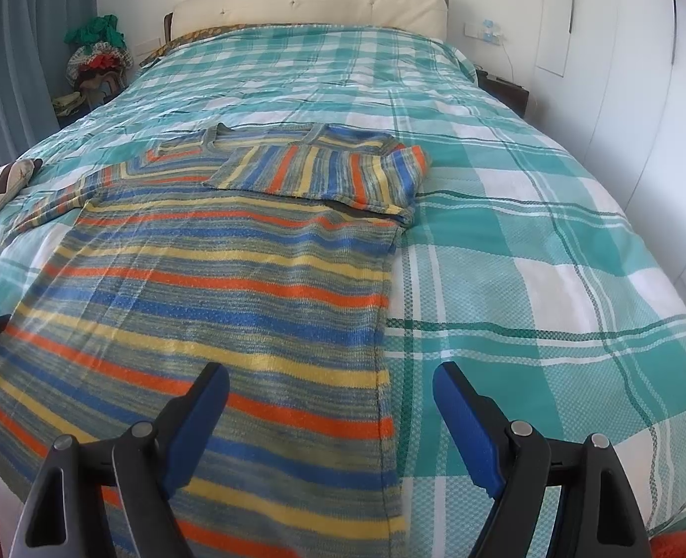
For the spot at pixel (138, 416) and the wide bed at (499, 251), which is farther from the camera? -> The wide bed at (499, 251)
